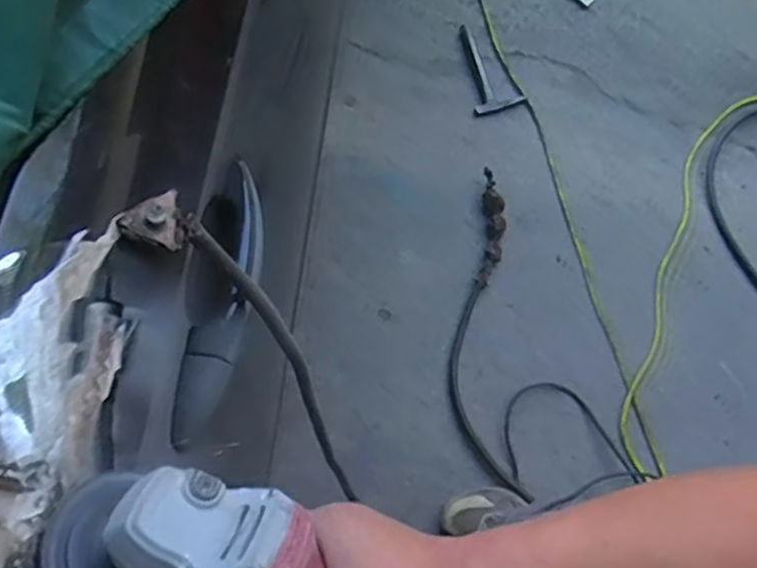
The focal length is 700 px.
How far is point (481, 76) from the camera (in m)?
1.569
